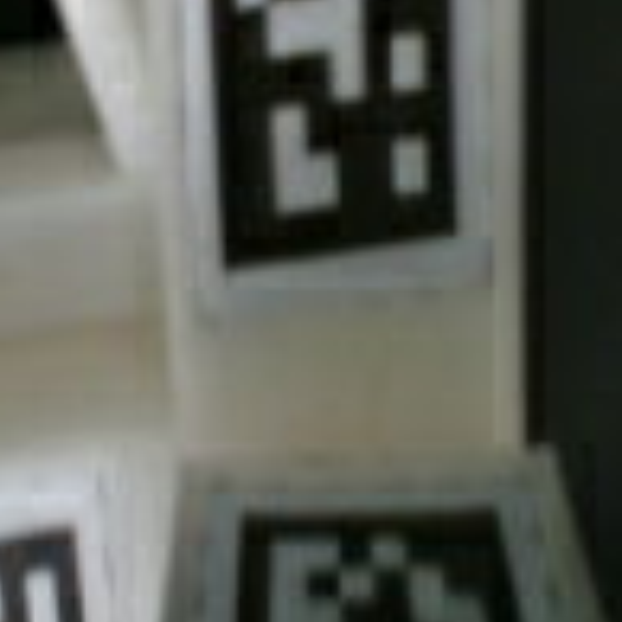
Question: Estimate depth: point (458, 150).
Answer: 3.3 inches.

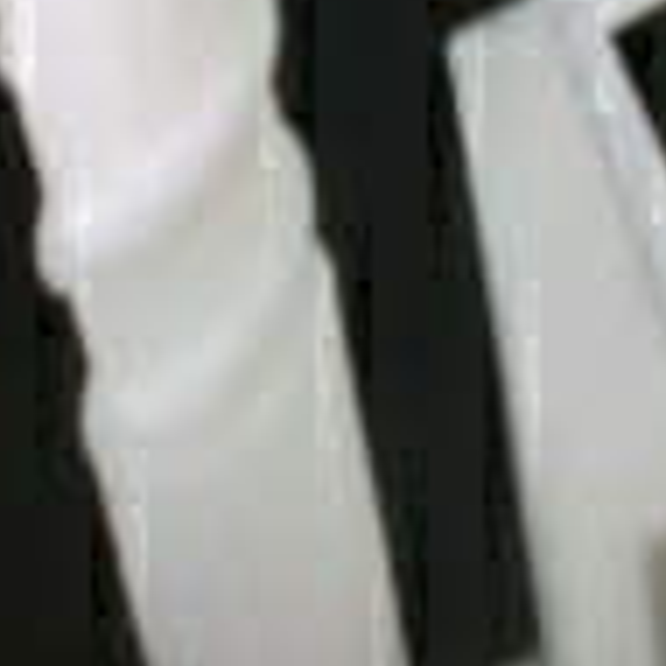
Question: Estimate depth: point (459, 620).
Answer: 6.4 inches.

